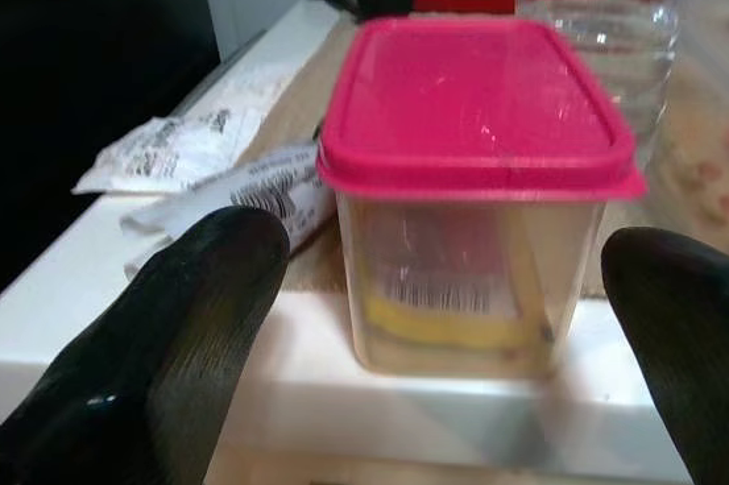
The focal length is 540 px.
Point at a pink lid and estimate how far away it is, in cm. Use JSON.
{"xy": [476, 136], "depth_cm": 11.3}
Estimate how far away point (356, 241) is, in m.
0.12
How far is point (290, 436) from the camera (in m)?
0.15
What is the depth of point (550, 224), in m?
0.11
